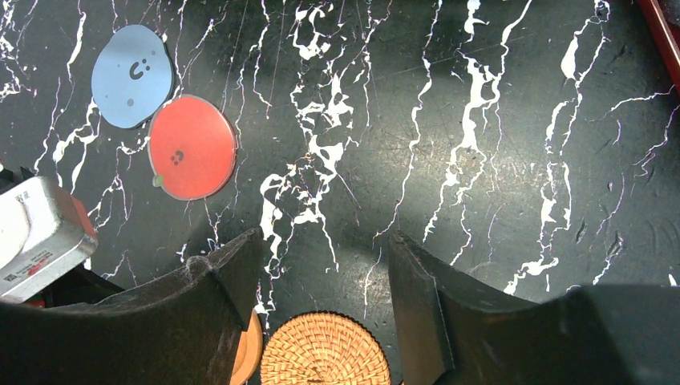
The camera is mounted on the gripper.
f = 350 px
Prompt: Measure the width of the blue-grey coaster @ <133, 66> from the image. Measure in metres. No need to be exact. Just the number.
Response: 0.09

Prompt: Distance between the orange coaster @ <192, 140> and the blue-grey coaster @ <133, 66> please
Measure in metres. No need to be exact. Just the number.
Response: 0.09

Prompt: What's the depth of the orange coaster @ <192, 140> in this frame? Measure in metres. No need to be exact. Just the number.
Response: 0.29

